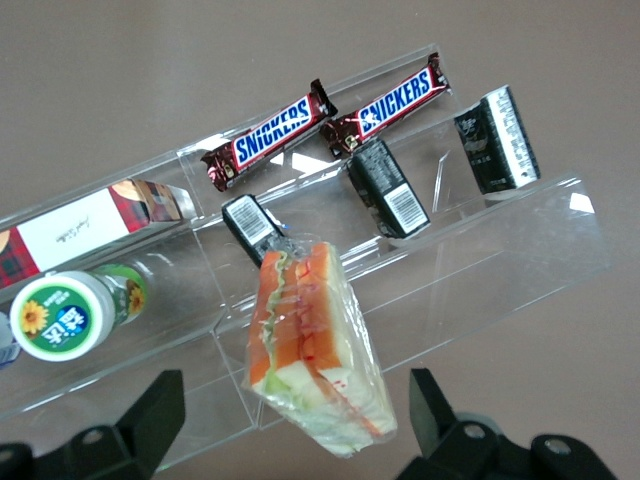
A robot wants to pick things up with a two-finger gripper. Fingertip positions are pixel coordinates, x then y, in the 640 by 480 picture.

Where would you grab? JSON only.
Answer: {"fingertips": [[230, 389], [372, 333]]}

